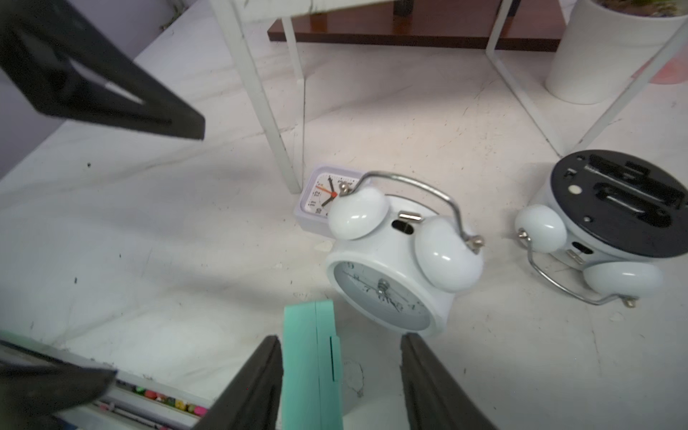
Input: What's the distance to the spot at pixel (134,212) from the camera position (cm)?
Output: 28
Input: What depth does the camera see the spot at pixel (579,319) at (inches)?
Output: 7
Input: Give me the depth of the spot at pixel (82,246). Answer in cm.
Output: 27
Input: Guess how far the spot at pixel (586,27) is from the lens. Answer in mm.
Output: 243
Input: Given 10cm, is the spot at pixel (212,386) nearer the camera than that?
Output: no
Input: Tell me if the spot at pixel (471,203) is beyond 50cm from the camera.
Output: no
